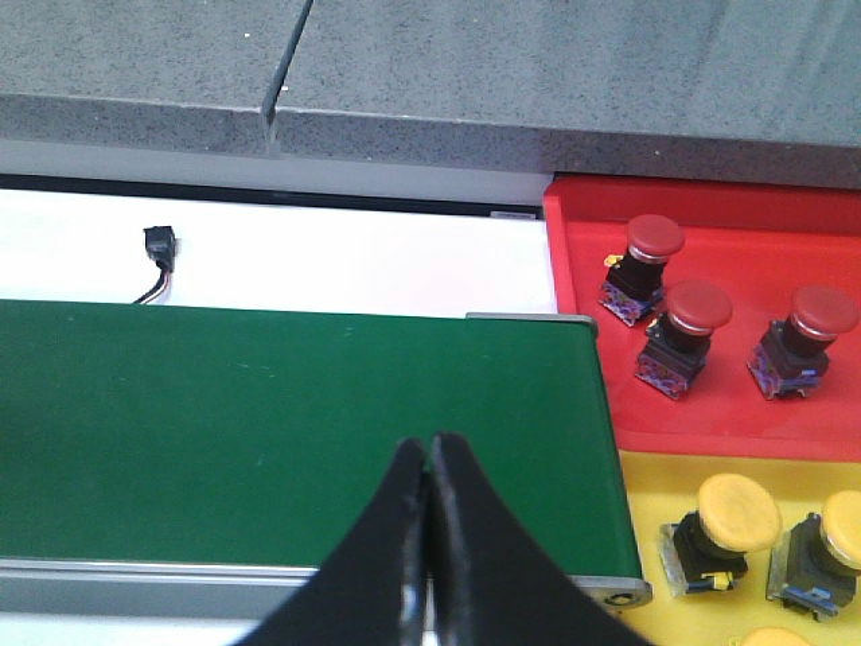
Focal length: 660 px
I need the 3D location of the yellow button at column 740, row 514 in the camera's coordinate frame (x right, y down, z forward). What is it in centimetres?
14.4, 9.5, 30.5
